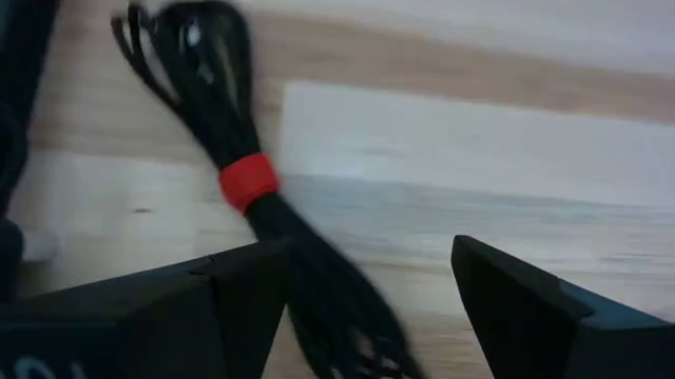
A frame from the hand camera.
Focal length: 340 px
Question: How far off is the red strap from the hand's fingertips?
1) 2.1 inches 2) 8.9 inches 3) 4.4 inches 4) 1.0 inches
Answer: 1

